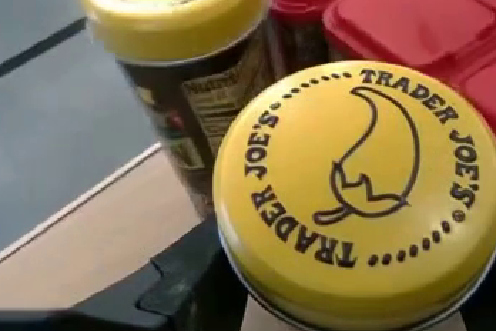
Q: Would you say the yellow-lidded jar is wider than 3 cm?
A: Yes.
